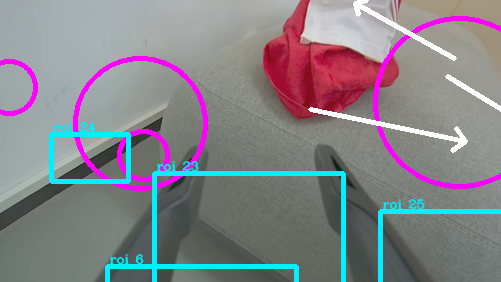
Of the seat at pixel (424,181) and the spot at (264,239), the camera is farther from the spot at (264,239).
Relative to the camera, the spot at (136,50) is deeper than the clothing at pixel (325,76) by 25.3 centimetres.
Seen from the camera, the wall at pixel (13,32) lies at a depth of 35.6 centimetres.
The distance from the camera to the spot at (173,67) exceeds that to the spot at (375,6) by 34.3 centimetres.
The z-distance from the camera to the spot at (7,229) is 48.0 centimetres.
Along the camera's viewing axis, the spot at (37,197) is 51.3 centimetres out.
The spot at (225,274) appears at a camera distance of 50.2 centimetres.
